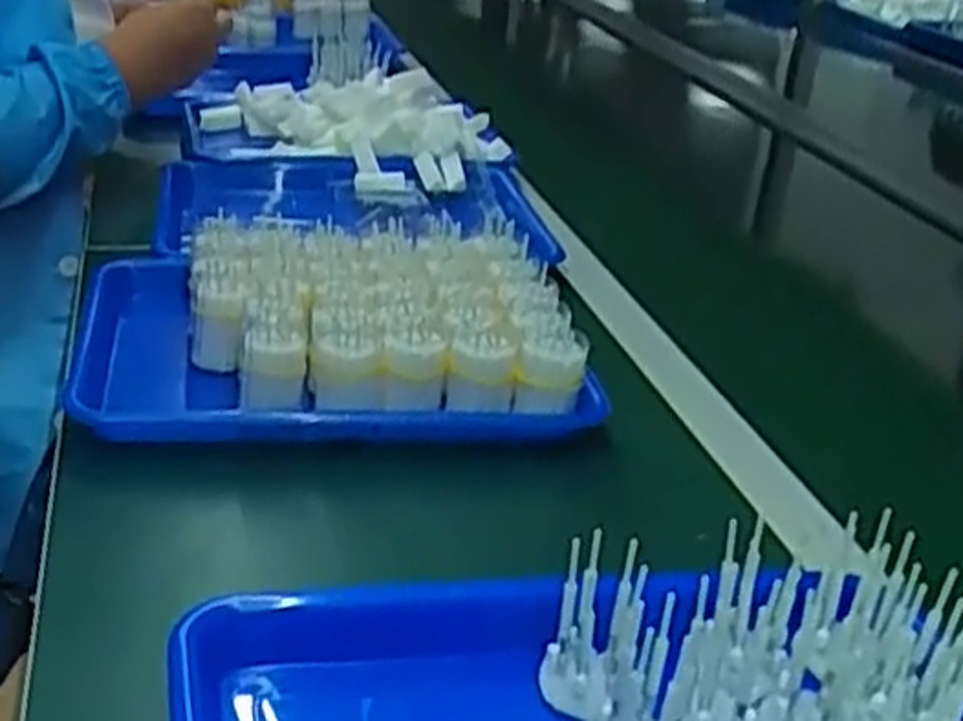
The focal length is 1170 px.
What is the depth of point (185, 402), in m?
0.762
